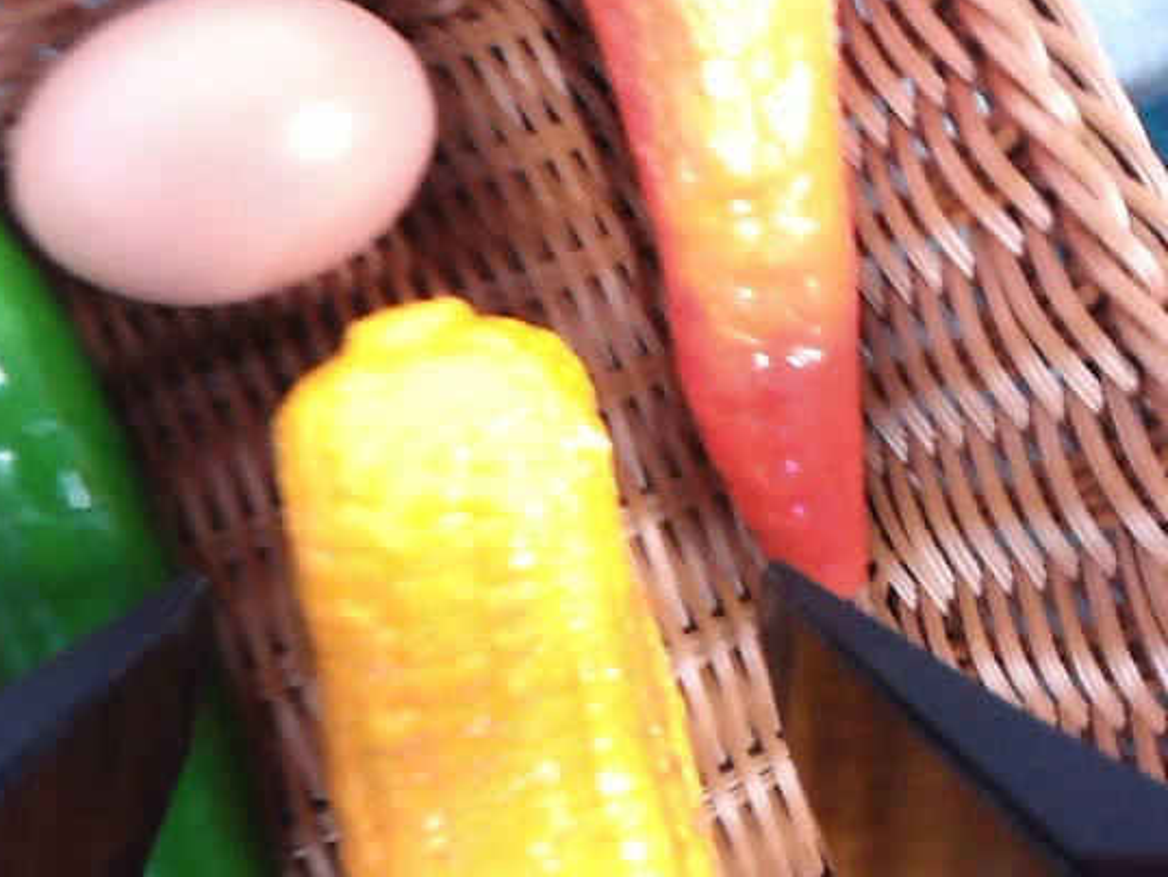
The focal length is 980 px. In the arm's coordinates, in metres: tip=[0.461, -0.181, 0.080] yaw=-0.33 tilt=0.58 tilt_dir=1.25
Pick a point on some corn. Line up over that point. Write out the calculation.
Corn: pixel (474, 595)
Going straight down, the gripper lands at: (497, 594)
Gap right in the image ≈ -0.003 m
Gap up in the image ≈ 0.000 m
Image right, in the arm's axes = (cos(yaw), sin(yaw)) = (cos(-0.33), sin(-0.33)) = (0.946, -0.324)
Image up, in the arm's axes = (-sin(yaw), cos(yaw)) = (0.324, 0.946)
Move = gap right × image right + gap up × image up = -0.003 × (0.946, -0.324) + 0.000 × (0.324, 0.946) = (-0.003, 0.001) m
Goal = tip + move = (0.461, -0.181) + (-0.003, 0.001) = (0.458, -0.180) m
Distance to move = √((-0.003)² + 0.001²) = 0.003 m
Lined up before the move (within 0.02 m)? 0.003 < 0.02, so yes
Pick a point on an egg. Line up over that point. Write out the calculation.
Egg: pixel (224, 140)
Going straight down, the gripper lands at: (497, 594)
Gap right in the image ≈ -0.036 m
Gap up in the image ≈ 0.059 m
Image right, in the arm's axes = (cos(yaw), sin(yaw)) = (cos(-0.33), sin(-0.33)) = (0.946, -0.324)
Image up, in the arm's axes = (-sin(yaw), cos(yaw)) = (0.324, 0.946)
Move = gap right × image right + gap up × image up = -0.036 × (0.946, -0.324) + 0.059 × (0.324, 0.946) = (-0.015, 0.067) m
Goal = tip + move = (0.461, -0.181) + (-0.015, 0.067) = (0.446, -0.114) m
Distance to move = √((-0.015)² + 0.067²) = 0.069 m
Lined up before the move (within 0.02 m)? 0.069 ≥ 0.02, so no
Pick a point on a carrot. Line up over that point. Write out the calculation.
Carrot: pixel (734, 183)
Going straight down, the gripper lands at: (497, 594)
Gap right in the image ≈ 0.031 m
Gap up in the image ≈ 0.053 m
Image right, in the arm's axes = (cos(yaw), sin(yaw)) = (cos(-0.33), sin(-0.33)) = (0.946, -0.324)
Image up, in the arm's axes = (-sin(yaw), cos(yaw)) = (0.324, 0.946)
Move = gap right × image right + gap up × image up = 0.031 × (0.946, -0.324) + 0.053 × (0.324, 0.946) = (0.046, 0.040) m
Goal = tip + move = (0.461, -0.181) + (0.046, 0.040) = (0.507, -0.141) m
Distance to move = √(0.046² + 0.040²) = 0.061 m
Lined up before the move (within 0.02 m)? 0.061 ≥ 0.02, so no
